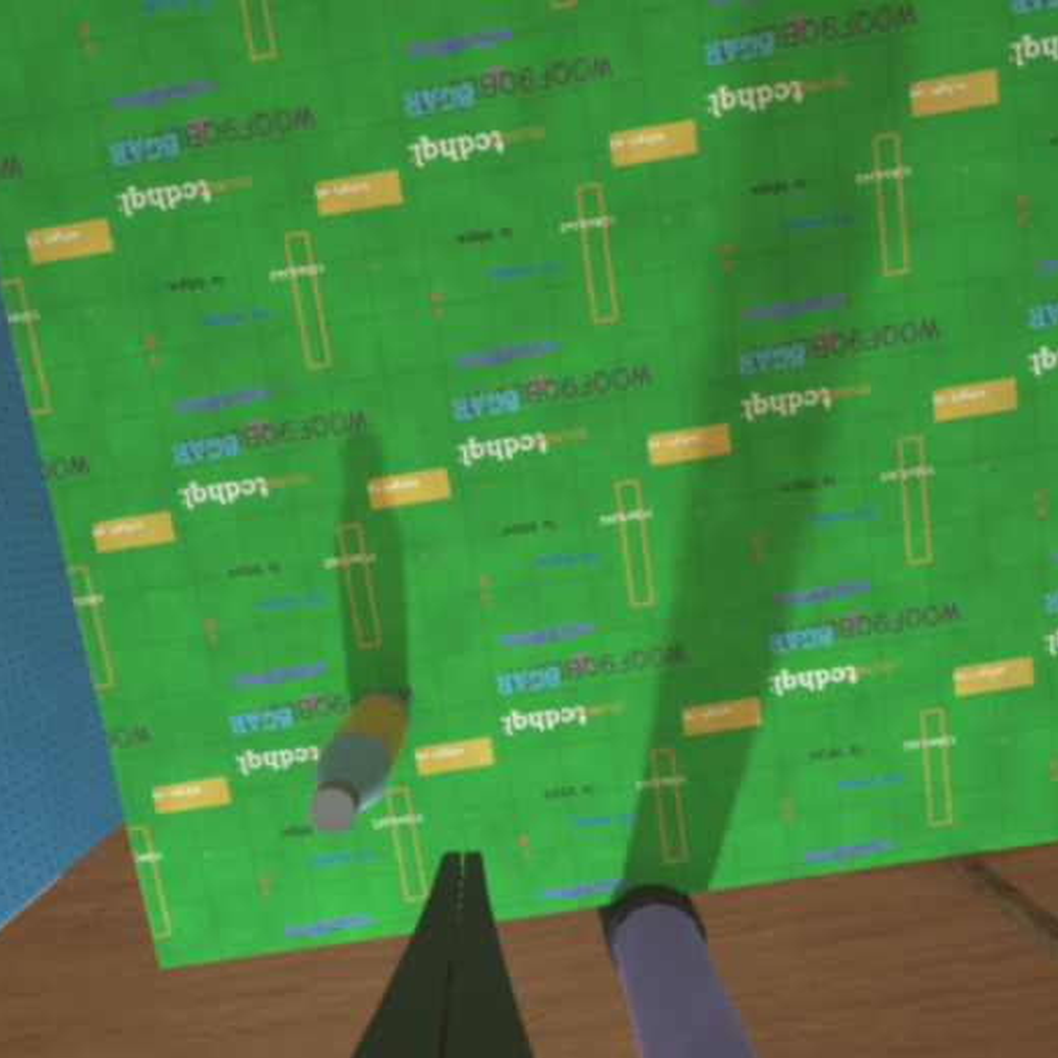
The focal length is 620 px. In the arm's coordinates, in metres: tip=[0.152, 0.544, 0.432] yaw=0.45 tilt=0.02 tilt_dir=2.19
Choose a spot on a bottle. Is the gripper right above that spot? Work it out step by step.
Bottle: at (359, 759)
Going straight down, the gripper lands at: (489, 588)
Gap right in the image ≈ -0.090 m
Gap up in the image ≈ -0.097 m
Image right, in the arm's axes = (cos(yaw), sin(yaw)) = (cos(0.45), sin(0.45)) = (0.900, 0.435)
Image up, in the arm's axes = (-sin(yaw), cos(yaw)) = (-0.435, 0.900)
Move = gap right * image right + gap up * image up = -0.090 * (0.900, 0.435) + (-0.097) * (-0.435, 0.900) = (-0.039, -0.126) m
Goal = tip + move = (0.152, 0.544) + (-0.039, -0.126) = (0.113, 0.418) m
Length of the move = sqrt((-0.039)^2 + (-0.126)^2) = 0.132 m
Lined up (within 0.02 m)? 0.132 >= 0.02, so no
